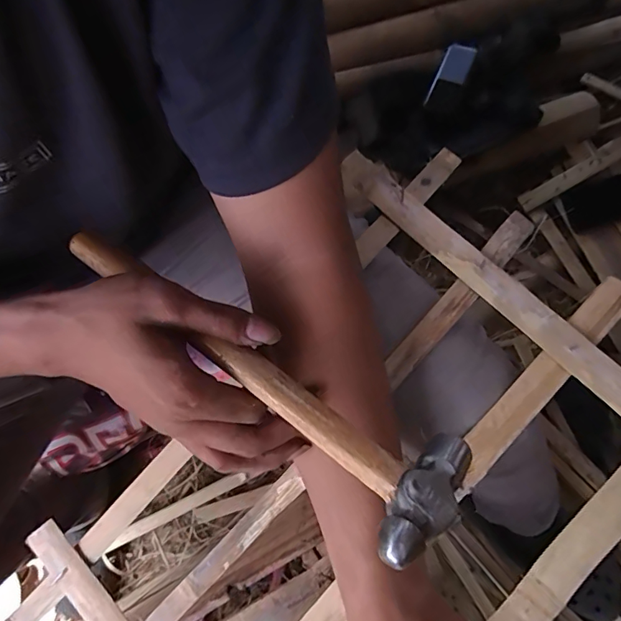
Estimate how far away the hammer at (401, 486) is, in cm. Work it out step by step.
Edge pixels: (83, 234), (411, 563)
True size parallel to the image plane ≈ 25.6 cm
Size in the image = √((411 - 83)² + (563 - 234)²) = 465 px
Focal length ≈ 450 px
Depth = focal length × true size / size in the image = 450 × 25.6 / 465 = 24.8 cm
